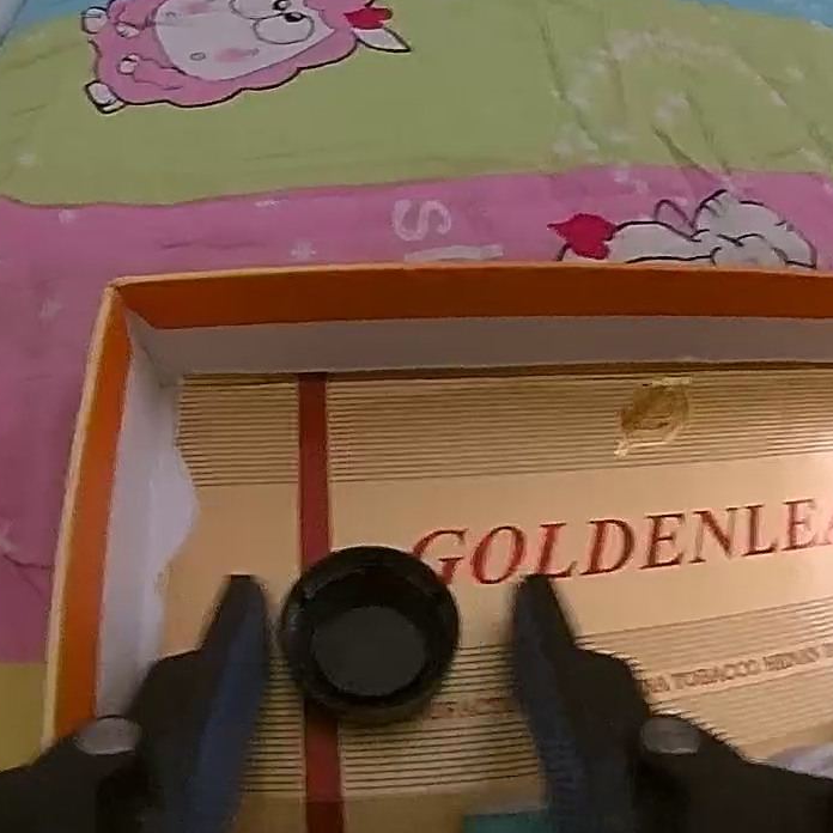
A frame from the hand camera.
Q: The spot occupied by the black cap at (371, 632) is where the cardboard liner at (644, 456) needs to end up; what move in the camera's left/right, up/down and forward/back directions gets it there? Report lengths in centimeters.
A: 5.7 cm to the left; 2.7 cm down; 3.1 cm back.
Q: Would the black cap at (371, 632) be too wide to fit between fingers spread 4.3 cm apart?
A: No.
